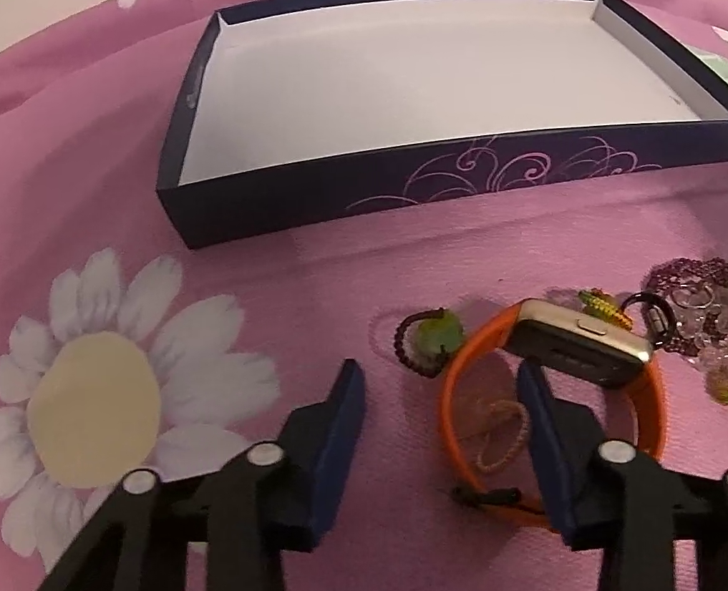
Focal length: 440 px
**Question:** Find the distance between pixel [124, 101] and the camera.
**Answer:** 23.1 cm

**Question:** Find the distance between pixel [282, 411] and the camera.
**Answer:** 12.9 cm

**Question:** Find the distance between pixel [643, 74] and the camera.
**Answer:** 22.2 cm

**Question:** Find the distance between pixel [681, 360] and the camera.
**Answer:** 12.2 cm

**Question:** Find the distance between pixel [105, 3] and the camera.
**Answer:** 27.5 cm

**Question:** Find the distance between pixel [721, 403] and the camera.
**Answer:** 11.1 cm

